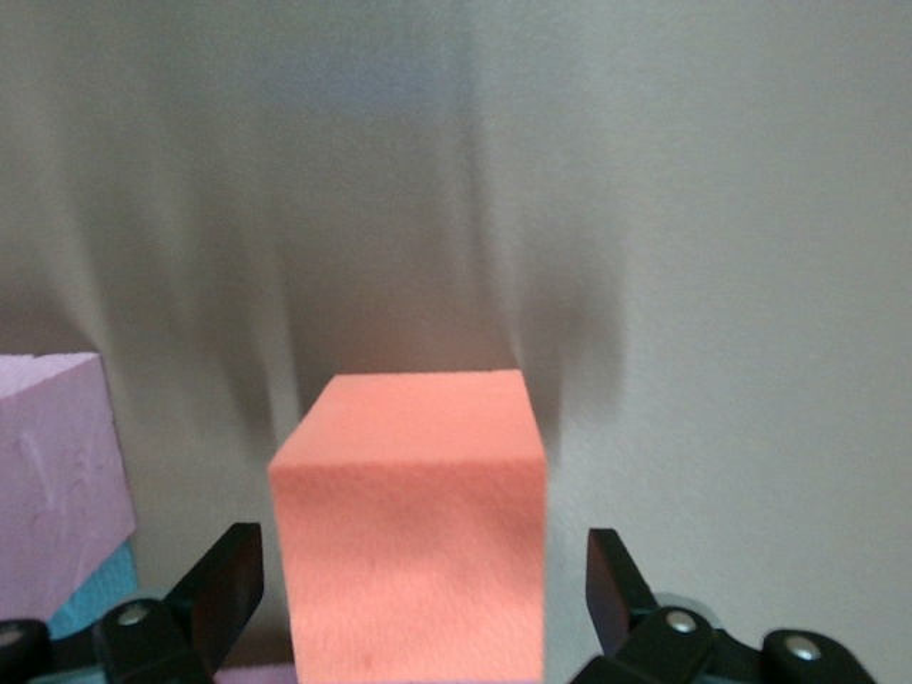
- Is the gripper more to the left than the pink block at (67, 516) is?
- No.
